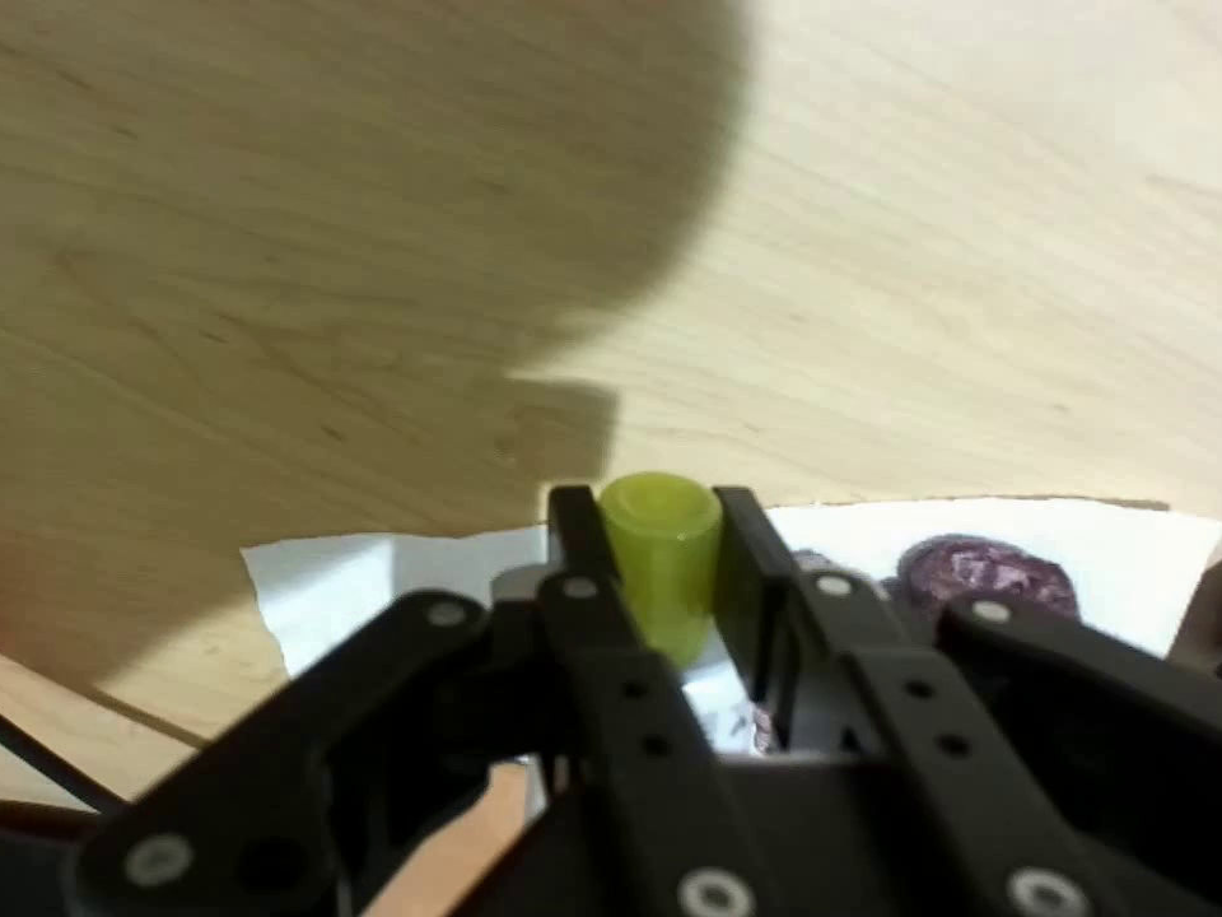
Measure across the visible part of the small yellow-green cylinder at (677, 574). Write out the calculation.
Real size: about 3.3 cm
Endpoints: (651, 473), (699, 654)
Apparent size = sqrt((699 - 651)^2 + (654 - 473)^2) = 187 px
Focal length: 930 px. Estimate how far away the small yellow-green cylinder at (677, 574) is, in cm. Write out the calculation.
Depth = focal length * real size / apparent size = 930 * 3.3 / 187 = 16.4 cm
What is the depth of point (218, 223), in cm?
22.9
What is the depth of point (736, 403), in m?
0.254
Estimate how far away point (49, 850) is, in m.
0.345
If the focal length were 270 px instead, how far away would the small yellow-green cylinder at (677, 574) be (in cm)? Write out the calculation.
Depth = focal length * real size / apparent size = 270 * 3.3 / 187 = 4.8 cm
